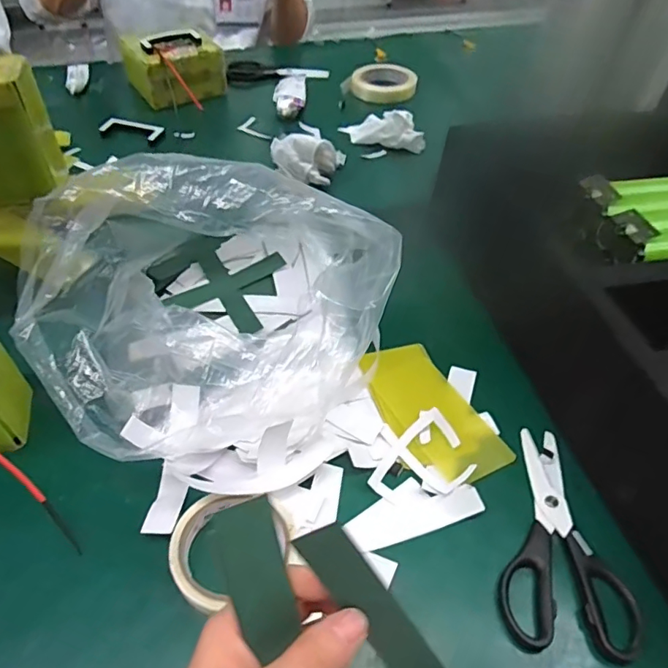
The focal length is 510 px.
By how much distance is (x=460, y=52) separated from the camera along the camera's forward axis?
1154 millimetres

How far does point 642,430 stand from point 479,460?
0.404 feet

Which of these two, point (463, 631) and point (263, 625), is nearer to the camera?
point (263, 625)

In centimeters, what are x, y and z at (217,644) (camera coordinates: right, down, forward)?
(-4.8, 12.8, 19.2)

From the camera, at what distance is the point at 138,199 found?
0.396 meters

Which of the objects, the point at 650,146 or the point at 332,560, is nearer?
the point at 332,560

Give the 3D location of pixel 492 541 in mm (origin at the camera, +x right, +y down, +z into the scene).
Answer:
(126, 166, 395)

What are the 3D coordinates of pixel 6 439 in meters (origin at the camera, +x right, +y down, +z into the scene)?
(-0.290, 0.093, 0.422)

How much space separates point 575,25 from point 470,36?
25.13 inches

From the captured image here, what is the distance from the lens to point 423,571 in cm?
38.0

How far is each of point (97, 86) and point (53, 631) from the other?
964 millimetres

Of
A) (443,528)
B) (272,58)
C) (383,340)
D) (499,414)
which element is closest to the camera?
(443,528)

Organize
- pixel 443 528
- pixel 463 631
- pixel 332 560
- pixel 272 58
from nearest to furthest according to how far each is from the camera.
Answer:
1. pixel 332 560
2. pixel 463 631
3. pixel 443 528
4. pixel 272 58

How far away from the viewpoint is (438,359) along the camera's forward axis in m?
0.525

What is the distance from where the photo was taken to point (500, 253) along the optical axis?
647mm

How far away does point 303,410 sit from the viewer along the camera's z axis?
1.550 feet

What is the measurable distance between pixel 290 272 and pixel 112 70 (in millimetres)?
750

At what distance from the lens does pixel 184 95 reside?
2.945 feet

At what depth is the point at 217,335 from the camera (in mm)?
454

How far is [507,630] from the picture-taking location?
351mm

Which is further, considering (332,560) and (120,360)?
(120,360)

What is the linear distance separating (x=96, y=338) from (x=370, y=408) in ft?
0.860

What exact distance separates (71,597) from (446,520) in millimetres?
297
